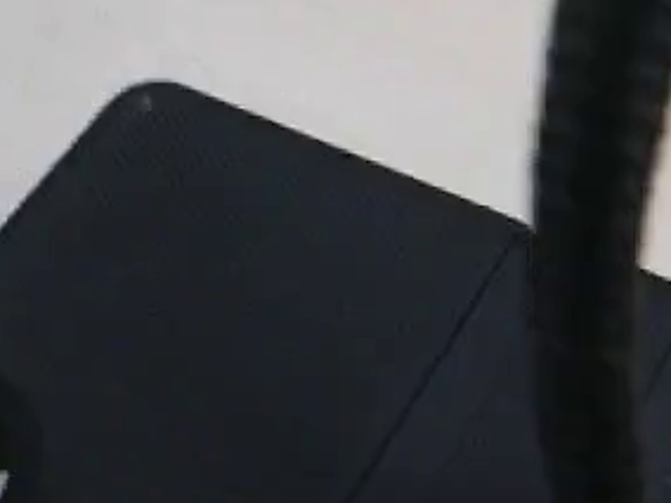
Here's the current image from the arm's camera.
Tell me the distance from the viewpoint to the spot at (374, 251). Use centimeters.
Approx. 23.3 centimeters
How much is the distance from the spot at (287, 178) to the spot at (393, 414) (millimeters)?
Approx. 60 millimeters
